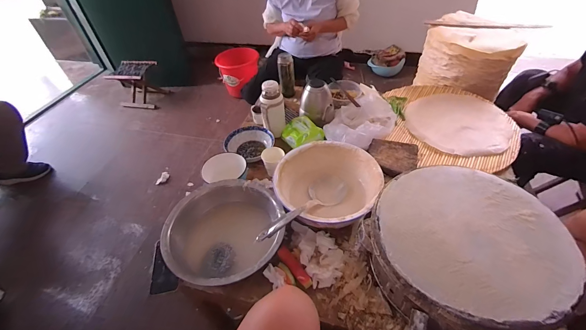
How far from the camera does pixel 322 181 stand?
0.831 metres

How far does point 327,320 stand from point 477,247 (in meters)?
0.328

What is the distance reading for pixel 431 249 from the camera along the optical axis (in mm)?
544

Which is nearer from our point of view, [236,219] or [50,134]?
[236,219]

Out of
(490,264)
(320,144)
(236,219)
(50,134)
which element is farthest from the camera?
(50,134)

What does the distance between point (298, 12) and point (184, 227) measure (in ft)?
3.822

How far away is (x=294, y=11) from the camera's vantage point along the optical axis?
1.400m

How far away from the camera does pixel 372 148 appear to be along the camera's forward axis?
91.2 cm

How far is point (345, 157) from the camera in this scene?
82.8cm

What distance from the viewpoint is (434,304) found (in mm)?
483

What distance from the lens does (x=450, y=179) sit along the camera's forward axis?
0.657 meters

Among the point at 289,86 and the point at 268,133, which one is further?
the point at 289,86

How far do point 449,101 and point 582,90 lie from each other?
37.6 centimetres

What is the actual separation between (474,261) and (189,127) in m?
1.714

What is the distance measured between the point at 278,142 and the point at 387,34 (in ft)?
4.862

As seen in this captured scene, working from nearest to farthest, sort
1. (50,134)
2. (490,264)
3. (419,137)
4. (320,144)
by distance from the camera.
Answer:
(490,264), (320,144), (419,137), (50,134)

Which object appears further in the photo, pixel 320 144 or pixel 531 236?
pixel 320 144

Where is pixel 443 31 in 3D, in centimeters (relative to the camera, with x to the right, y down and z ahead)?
(57.9, -51.4, 110.1)

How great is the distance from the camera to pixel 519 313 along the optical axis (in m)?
0.457

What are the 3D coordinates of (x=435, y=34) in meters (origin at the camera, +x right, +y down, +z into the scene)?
(0.562, -0.514, 1.126)

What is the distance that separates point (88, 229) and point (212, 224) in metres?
0.928

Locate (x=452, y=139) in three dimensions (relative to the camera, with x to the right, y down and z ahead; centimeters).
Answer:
(51.1, -8.0, 91.4)

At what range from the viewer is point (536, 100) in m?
1.063
